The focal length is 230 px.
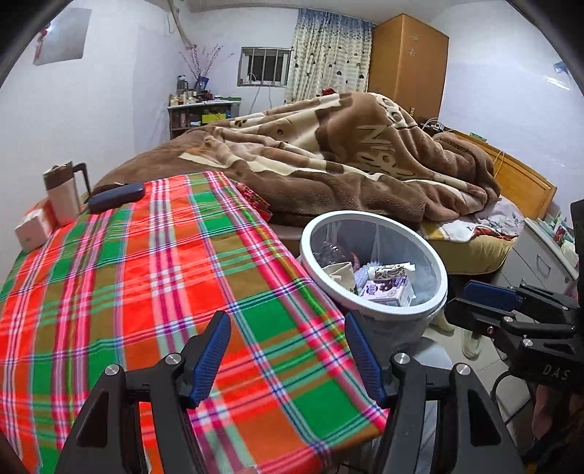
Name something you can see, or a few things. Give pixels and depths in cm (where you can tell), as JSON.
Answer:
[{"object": "plaid tablecloth", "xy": [153, 276], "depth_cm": 24.8}, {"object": "dark glasses case", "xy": [116, 197]}, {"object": "lidded mug", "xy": [63, 194]}, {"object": "brown blanket", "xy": [328, 164], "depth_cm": 84.1}, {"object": "pink box", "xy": [35, 226]}]

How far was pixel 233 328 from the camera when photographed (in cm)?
21.0

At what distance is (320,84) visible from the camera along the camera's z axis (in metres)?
1.975

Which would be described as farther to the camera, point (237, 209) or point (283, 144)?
point (283, 144)

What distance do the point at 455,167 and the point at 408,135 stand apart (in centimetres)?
26.7

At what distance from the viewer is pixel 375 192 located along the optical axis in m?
0.647

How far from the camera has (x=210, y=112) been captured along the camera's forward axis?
196.5 cm

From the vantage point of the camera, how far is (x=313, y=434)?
13.5 centimetres

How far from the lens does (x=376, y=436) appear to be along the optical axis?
128mm

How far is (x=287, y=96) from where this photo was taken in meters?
2.071

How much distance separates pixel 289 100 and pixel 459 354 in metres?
2.692

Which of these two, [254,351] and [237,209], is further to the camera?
[237,209]

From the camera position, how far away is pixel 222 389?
16.0cm

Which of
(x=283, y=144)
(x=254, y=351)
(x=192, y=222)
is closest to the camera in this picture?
(x=254, y=351)

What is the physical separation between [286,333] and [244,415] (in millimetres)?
92

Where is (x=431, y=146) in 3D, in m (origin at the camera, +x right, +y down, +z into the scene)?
(0.607, -0.467, 0.737)

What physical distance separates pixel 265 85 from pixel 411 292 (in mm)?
2731

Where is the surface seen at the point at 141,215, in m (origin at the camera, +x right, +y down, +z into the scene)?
(-0.278, -0.076, 0.353)
